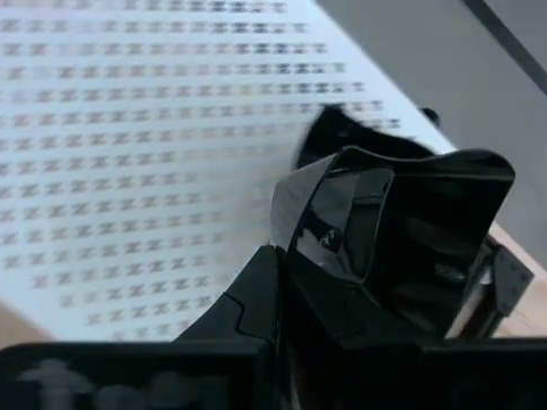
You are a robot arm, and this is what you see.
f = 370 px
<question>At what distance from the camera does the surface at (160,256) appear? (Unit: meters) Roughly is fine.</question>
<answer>About 0.19 meters.</answer>
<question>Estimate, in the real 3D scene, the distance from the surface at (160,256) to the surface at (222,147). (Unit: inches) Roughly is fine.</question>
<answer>roughly 3 inches</answer>
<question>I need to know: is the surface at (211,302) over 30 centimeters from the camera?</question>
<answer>No</answer>
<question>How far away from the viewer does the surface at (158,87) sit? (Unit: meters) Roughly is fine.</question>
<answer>Around 0.19 meters.</answer>
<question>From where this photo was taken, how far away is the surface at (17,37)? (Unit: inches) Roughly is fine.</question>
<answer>The depth is 7 inches.</answer>
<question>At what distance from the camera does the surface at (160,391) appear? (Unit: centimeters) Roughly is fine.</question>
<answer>Close to 4 centimeters.</answer>
